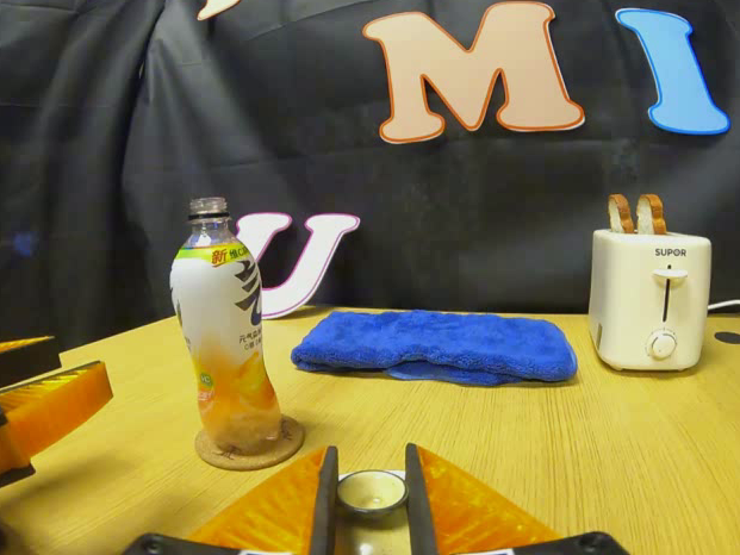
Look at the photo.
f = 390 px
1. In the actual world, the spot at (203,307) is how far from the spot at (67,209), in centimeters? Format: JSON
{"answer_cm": 92.2}
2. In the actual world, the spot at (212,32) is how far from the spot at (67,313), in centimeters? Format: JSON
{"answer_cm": 98.3}
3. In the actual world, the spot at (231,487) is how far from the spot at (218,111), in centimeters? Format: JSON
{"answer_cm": 97.1}
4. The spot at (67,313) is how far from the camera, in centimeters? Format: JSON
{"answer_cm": 77.4}
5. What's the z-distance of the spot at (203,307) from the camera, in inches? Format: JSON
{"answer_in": 8.8}
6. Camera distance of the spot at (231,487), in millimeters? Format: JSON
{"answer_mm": 211}
